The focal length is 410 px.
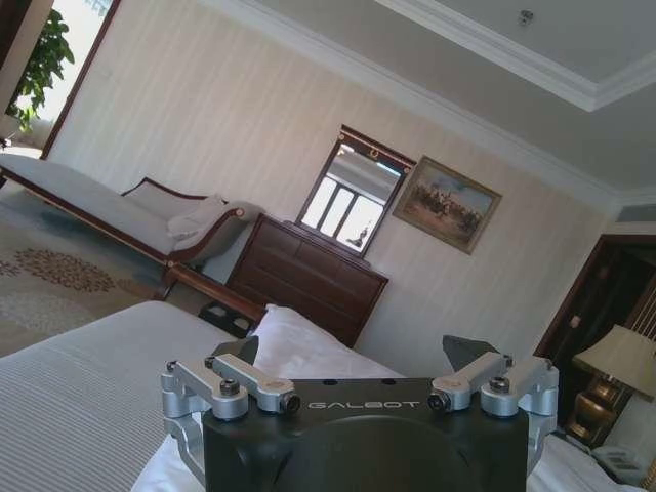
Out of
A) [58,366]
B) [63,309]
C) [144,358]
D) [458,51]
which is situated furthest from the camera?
[458,51]

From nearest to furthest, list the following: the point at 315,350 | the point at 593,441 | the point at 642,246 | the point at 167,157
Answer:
1. the point at 315,350
2. the point at 593,441
3. the point at 642,246
4. the point at 167,157

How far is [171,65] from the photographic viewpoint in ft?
11.966

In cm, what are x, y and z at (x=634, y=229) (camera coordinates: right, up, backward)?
(245.5, 18.2, -323.3)

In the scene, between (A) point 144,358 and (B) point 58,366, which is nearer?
(B) point 58,366

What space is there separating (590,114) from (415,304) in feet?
6.529

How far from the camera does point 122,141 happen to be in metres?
3.689

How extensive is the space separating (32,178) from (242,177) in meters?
1.595

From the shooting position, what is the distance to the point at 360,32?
3100 millimetres

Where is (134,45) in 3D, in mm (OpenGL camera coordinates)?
(-1781, 1877, -3644)

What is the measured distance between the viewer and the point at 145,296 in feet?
8.970

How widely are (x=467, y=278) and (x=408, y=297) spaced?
56.9 cm

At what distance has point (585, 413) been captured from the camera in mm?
2410

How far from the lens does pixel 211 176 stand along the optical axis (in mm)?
3693

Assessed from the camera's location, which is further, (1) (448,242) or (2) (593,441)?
(1) (448,242)

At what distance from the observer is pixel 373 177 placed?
3.629m

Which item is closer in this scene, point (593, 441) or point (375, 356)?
point (593, 441)

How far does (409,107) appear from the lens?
361.3cm

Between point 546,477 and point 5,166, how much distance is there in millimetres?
3793

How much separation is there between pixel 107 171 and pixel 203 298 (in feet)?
5.076

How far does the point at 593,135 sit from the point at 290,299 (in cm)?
256.9

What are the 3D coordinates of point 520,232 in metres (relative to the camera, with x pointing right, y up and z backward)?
(1.720, 0.177, -3.653)

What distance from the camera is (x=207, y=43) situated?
3630mm
